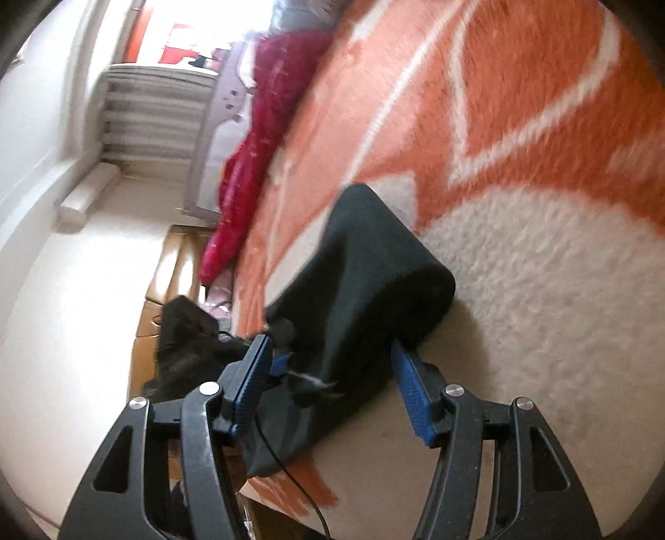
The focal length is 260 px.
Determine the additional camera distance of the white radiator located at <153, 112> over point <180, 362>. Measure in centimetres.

143.1 cm

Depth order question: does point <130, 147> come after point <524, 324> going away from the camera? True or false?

True

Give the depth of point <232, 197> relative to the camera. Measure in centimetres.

105.0 cm

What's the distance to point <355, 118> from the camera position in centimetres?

30.5 cm

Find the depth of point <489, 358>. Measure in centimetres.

9.8 cm

